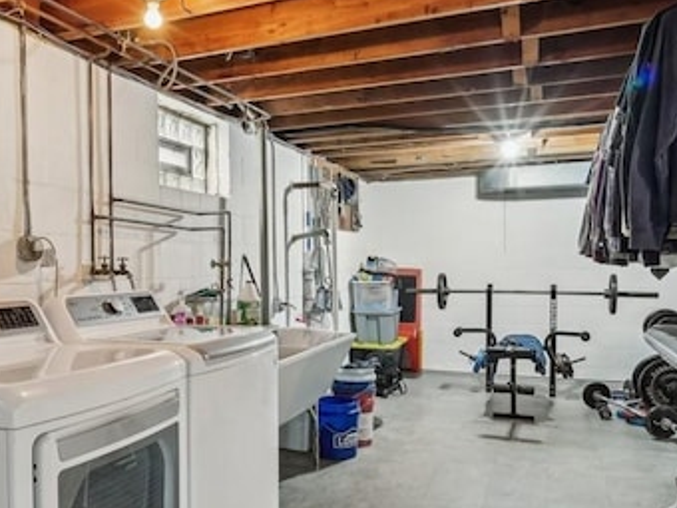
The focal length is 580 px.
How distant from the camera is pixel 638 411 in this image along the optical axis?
465cm

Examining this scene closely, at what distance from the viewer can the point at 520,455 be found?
3981 mm

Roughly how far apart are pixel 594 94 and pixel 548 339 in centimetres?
238

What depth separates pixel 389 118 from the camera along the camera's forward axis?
4.61 meters

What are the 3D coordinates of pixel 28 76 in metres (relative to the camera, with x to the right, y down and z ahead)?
(-1.34, -0.76, 2.41)

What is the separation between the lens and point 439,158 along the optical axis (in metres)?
6.08

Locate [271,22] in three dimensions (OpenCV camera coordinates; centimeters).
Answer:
(-34, -114, 290)

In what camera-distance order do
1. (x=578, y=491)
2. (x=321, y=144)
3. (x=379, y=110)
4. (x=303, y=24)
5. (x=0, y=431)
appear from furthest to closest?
(x=321, y=144) > (x=379, y=110) > (x=578, y=491) > (x=303, y=24) > (x=0, y=431)

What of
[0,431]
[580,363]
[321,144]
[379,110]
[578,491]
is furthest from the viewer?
[580,363]

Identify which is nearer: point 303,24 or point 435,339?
point 303,24

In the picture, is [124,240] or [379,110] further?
[379,110]

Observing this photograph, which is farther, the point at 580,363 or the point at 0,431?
the point at 580,363

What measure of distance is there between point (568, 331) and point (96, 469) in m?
5.52

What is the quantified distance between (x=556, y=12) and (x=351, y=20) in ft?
3.20

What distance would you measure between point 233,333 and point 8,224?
1.03 metres

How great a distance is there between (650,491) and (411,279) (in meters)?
3.66

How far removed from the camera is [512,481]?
138 inches

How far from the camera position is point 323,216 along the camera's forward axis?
586 centimetres

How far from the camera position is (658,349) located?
8.01ft

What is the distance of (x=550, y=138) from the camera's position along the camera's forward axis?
549cm

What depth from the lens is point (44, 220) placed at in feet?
8.12

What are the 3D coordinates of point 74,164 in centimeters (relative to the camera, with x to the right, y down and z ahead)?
(-125, -42, 267)

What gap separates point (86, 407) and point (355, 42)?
247 cm
